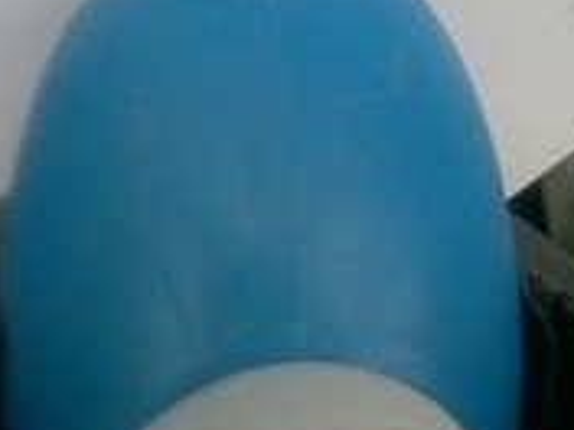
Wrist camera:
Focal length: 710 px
- Find out if the point at (520, 285) is farther than 4 centimeters from the camera
(Y/N)
- Y
- Where along the depth axis is the bottle @ (262, 242), counting from the camera? Tell me briefly.
- That's 7.3 centimeters.
- depth of the point at (47, 307)
Tell me briefly.
- It's about 7.4 centimeters away.
